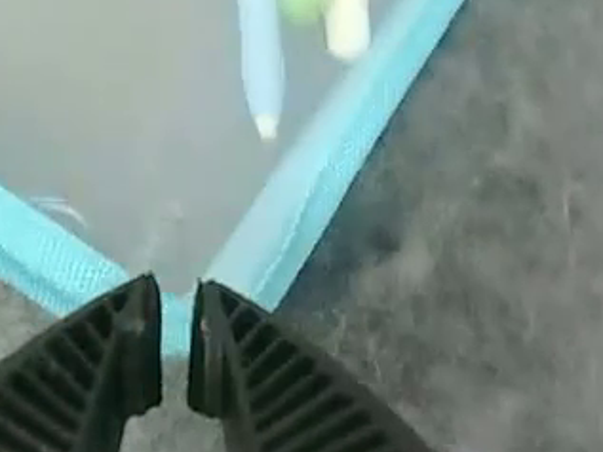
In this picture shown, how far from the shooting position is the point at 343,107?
0.205m

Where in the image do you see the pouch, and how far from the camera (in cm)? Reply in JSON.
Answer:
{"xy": [33, 38], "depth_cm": 19.1}

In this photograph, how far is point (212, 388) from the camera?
11.9 centimetres

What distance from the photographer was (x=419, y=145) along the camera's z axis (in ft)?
0.756

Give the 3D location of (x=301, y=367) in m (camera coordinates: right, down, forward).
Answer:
(0.000, 0.018, 0.114)

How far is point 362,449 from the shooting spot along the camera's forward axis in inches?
3.91

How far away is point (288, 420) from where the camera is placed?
10.3cm

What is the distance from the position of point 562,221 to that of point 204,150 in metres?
0.102

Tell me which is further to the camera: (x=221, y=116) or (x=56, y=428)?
(x=221, y=116)

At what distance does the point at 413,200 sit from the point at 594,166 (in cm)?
5.4

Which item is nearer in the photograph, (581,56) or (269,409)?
(269,409)

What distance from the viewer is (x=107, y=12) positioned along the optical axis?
0.644ft

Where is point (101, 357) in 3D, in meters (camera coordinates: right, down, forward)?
(-0.027, 0.018, 0.114)

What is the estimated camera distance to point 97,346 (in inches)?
4.54

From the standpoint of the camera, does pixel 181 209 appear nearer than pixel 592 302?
Yes

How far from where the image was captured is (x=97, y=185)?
18.9cm

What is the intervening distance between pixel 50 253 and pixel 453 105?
118 mm

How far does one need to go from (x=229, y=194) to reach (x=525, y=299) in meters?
0.088
